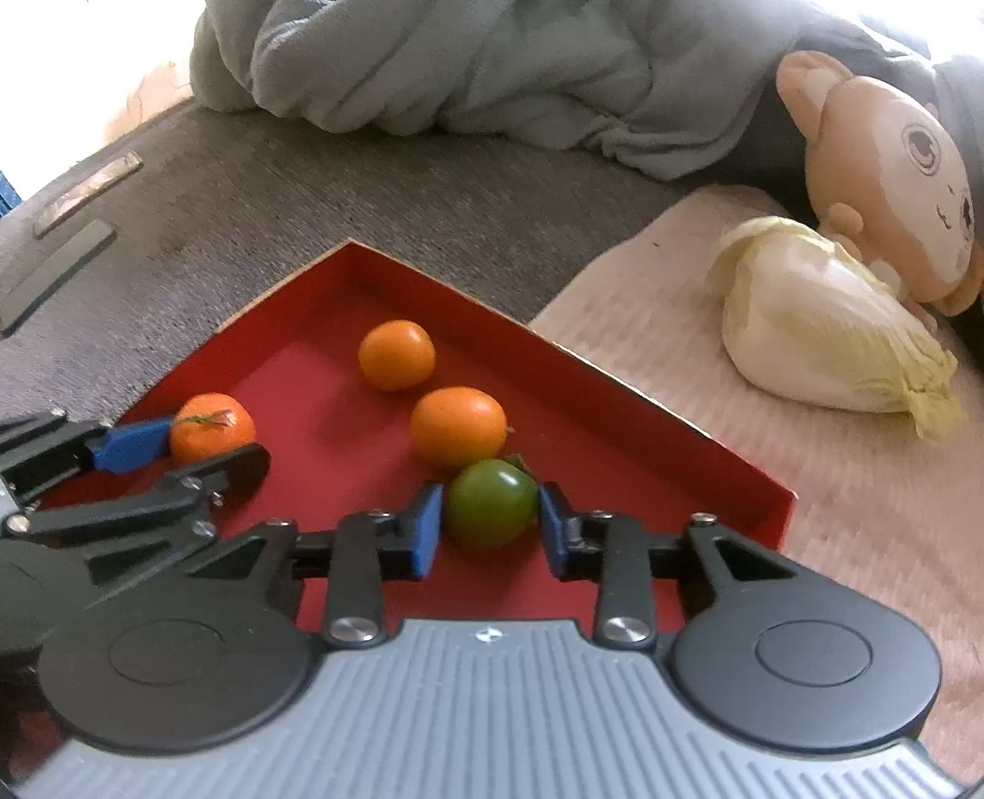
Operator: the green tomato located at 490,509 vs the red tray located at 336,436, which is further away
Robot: red tray
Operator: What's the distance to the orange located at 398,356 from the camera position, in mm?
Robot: 186
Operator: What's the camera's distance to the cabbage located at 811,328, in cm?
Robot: 17
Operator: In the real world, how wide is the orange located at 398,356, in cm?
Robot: 3
